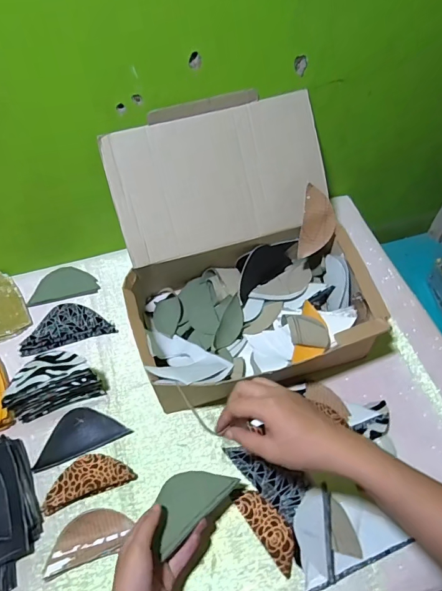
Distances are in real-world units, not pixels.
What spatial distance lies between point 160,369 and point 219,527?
0.675 ft

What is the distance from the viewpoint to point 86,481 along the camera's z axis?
1.667 ft

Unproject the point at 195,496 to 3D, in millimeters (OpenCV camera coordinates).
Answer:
(-30, 236, 467)

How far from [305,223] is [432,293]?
354 millimetres

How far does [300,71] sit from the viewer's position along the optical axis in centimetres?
55.9

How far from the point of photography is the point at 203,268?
0.661 meters

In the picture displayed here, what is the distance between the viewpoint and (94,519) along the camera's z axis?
19.23 inches

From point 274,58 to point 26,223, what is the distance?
0.456 meters

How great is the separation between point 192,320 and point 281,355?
0.146 metres

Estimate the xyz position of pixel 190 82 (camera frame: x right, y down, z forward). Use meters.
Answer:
(-0.041, -0.282, 0.527)

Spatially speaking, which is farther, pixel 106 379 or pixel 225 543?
pixel 106 379

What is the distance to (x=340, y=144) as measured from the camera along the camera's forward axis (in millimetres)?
684

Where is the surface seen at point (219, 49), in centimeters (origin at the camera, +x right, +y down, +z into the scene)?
(-0.2, -31.4, 50.9)

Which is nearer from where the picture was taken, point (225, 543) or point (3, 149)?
point (225, 543)

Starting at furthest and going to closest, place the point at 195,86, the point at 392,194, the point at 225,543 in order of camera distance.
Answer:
the point at 392,194, the point at 195,86, the point at 225,543

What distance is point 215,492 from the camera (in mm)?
470

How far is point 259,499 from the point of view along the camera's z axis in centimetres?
50.2

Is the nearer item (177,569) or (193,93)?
(177,569)

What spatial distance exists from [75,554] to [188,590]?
141mm

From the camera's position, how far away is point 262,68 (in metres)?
0.542

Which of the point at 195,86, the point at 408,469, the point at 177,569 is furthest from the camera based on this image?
the point at 195,86

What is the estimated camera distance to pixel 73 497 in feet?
1.642

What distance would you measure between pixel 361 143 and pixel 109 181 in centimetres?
43.8
